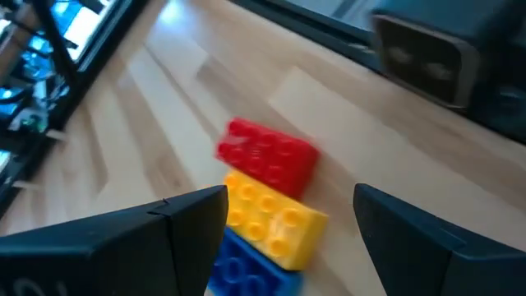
How wide do my fingers need to spread to hold the red block at (271, 155)?
Answer: Around 29 mm, I'd say.
Actual length of the red block at (271, 155), please.
Answer: Estimated 60 mm.
What's the z-distance of the blue block at (247, 275) from the camera?
Answer: About 133 mm from the camera.
